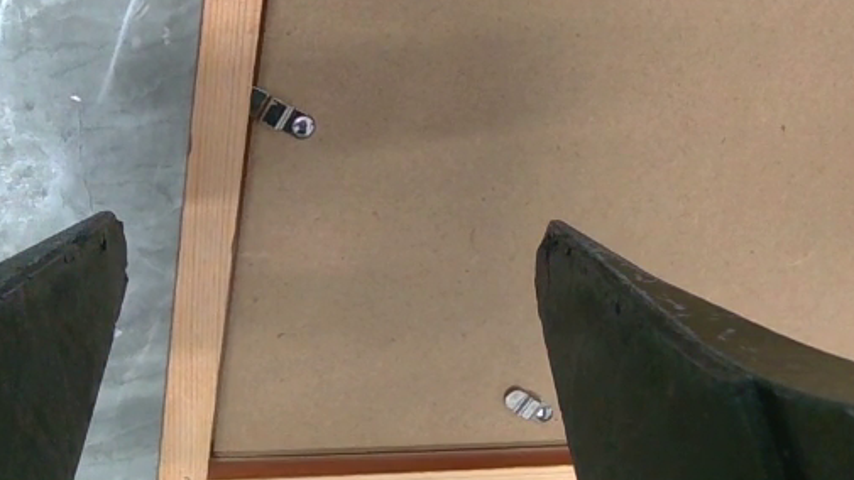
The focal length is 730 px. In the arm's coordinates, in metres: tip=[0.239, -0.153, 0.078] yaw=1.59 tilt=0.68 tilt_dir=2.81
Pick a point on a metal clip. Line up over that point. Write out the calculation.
Metal clip: at (279, 115)
Going straight down, the gripper lands at: (276, 145)
Error right in the picture ≈ 0.001 m
Error up in the picture ≈ 0.009 m
Picture right, in the arm's axes = (cos(yaw), sin(yaw)) = (cos(1.59), sin(1.59)) = (-0.019, 1.000)
Picture up, in the arm's axes = (-sin(yaw), cos(yaw)) = (-1.000, -0.019)
Move = error right × picture right + error up × picture up = 0.001 × (-0.019, 1.000) + 0.009 × (-1.000, -0.019) = (-0.009, 0.001) m
Target = tip + move = (0.239, -0.153) + (-0.009, 0.001) = (0.230, -0.152) m
Distance to move = √((-0.009)² + 0.001²) = 0.009 m
Lined up before moving (within 0.02 m)? 0.009 < 0.02, so yes
